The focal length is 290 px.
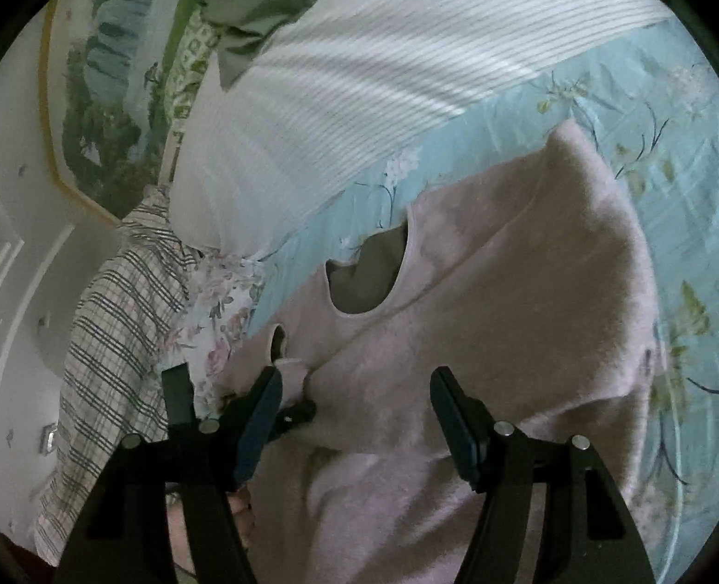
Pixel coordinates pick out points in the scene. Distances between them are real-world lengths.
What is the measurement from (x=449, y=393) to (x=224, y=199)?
62.0 centimetres

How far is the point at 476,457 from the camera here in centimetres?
6.9

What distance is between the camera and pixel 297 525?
0.676 ft

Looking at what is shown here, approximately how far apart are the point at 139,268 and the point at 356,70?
0.750 m

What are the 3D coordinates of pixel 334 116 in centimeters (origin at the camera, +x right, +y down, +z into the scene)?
(-3.6, -26.1, 36.7)

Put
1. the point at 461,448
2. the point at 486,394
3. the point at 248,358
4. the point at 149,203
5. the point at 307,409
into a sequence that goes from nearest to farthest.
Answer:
the point at 461,448
the point at 486,394
the point at 307,409
the point at 248,358
the point at 149,203

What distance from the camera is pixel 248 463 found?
0.071 m

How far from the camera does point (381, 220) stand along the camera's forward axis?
14.49 inches

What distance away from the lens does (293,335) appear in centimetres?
42.9

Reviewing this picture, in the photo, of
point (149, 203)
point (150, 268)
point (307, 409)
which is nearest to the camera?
point (307, 409)

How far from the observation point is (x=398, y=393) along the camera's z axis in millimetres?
218

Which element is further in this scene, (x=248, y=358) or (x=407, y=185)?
(x=248, y=358)

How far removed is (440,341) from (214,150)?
0.519m

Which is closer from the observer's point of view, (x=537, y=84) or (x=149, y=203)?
(x=537, y=84)

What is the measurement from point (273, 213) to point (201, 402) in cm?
50.6

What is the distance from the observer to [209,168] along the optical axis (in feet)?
1.605

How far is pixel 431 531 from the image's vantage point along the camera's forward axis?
0.432 ft

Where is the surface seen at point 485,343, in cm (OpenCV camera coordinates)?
(8.7, 3.5, 18.2)

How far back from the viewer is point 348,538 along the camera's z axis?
16.6 centimetres

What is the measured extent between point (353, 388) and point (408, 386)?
0.067 metres

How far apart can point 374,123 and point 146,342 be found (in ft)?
2.500

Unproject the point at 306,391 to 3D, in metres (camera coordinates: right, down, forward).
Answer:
(-0.062, 0.117, 0.319)

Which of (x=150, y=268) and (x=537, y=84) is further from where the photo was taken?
(x=150, y=268)
